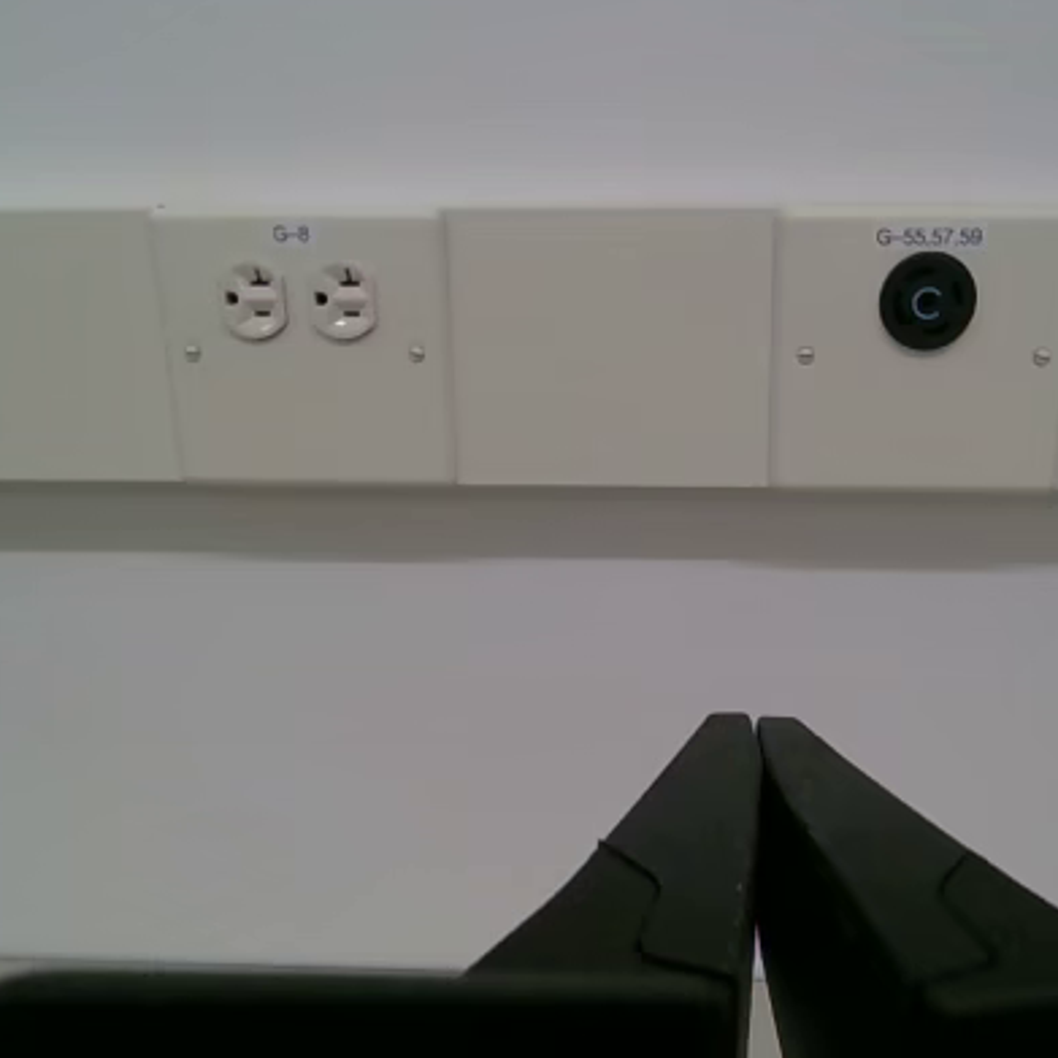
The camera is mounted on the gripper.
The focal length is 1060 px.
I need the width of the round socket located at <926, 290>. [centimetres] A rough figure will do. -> 4 cm
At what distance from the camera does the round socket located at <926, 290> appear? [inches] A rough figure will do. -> 17 in
